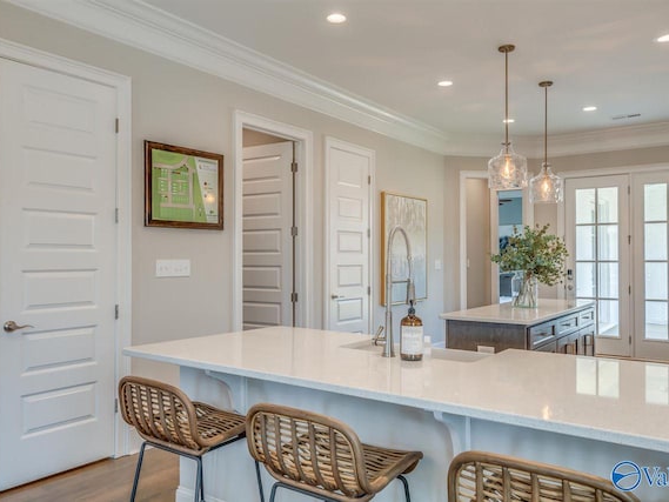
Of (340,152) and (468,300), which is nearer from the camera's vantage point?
(340,152)

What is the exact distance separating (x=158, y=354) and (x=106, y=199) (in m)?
1.30

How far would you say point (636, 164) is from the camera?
6.00 metres

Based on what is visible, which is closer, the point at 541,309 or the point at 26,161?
the point at 26,161

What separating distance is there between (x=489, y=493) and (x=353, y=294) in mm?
3724

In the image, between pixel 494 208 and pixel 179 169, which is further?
pixel 494 208

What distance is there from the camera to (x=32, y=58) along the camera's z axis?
2758 mm

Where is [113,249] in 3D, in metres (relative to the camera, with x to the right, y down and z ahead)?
(-1.27, -0.01, 3.11)

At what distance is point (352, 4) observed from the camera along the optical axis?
3.05 metres

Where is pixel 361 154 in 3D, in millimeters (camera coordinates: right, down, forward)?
(260, -924, 5131)

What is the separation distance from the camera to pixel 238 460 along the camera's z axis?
2.31 meters

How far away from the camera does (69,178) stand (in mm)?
2927

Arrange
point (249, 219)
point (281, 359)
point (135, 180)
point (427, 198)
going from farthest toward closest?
point (427, 198), point (249, 219), point (135, 180), point (281, 359)

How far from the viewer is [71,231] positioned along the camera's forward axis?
2.93 meters

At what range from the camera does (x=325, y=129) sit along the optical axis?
4.70 metres

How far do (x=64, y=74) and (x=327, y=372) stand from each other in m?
2.24

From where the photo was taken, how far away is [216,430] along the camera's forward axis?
2.01m

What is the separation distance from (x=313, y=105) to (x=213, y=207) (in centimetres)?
143

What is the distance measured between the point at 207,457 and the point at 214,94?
7.87 feet

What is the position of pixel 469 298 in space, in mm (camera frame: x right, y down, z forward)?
(1826, 634, 7187)

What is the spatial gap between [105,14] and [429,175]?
158 inches

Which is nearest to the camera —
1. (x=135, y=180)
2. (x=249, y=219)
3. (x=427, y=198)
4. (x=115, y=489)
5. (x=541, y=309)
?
(x=115, y=489)

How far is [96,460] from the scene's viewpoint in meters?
3.05
